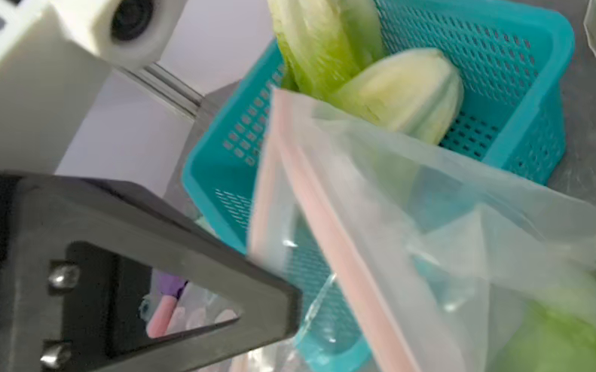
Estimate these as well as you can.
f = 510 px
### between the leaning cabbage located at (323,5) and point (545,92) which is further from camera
leaning cabbage located at (323,5)

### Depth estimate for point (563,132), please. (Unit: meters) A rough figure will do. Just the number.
0.35

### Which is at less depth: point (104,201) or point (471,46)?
point (104,201)

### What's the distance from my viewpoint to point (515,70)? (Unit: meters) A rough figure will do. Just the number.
0.37

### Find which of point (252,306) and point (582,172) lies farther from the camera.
point (582,172)

